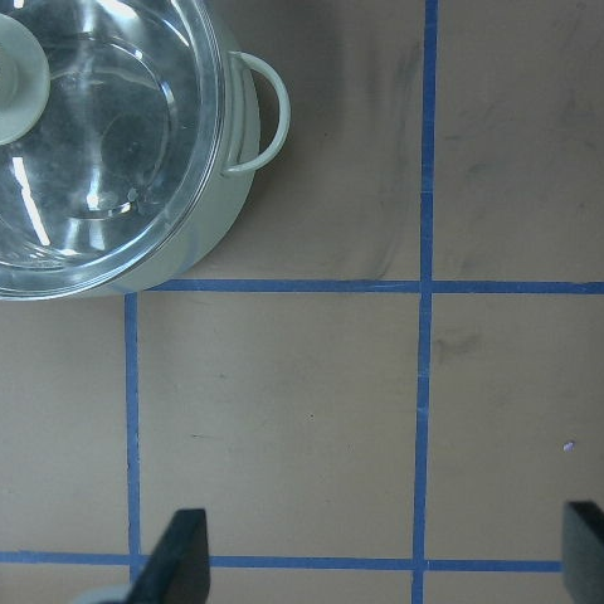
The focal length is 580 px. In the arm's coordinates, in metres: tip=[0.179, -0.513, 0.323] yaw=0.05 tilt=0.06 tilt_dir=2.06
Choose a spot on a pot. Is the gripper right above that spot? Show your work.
Pot: at (98, 157)
Where the gripper would land: (364, 358)
Gap right in the picture ≈ -0.159 m
Gap up in the picture ≈ 0.140 m
Picture right, in the arm's axes = (cos(yaw), sin(yaw)) = (cos(0.05), sin(0.05)) = (0.999, 0.050)
Picture up, in the arm's axes = (-sin(yaw), cos(yaw)) = (-0.050, 0.999)
Move = gap right · picture right + gap up · picture up = -0.159 · (0.999, 0.050) + 0.140 · (-0.050, 0.999) = (-0.166, 0.132) m
Goal = tip + move = (0.179, -0.513) + (-0.166, 0.132) = (0.013, -0.381) m
Distance to move = √((-0.166)² + 0.132²) = 0.212 m
Lined up (within 0.02 m)? 0.212 ≥ 0.02, so no
